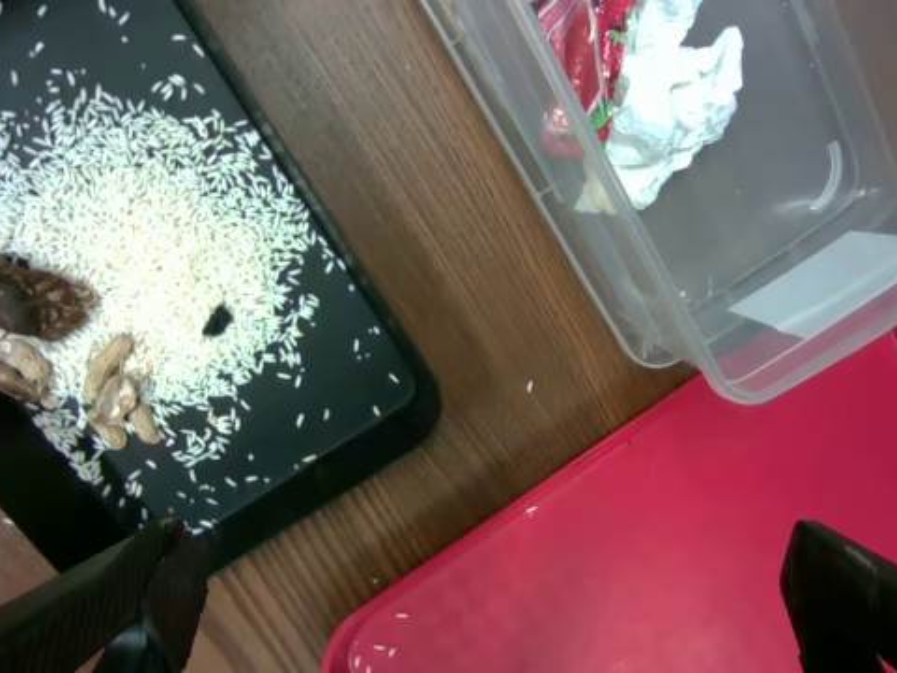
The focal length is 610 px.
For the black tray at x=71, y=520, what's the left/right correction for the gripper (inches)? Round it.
Left: 8in.

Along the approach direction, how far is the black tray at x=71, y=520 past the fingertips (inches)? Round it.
6in.

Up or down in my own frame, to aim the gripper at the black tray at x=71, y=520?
Down.

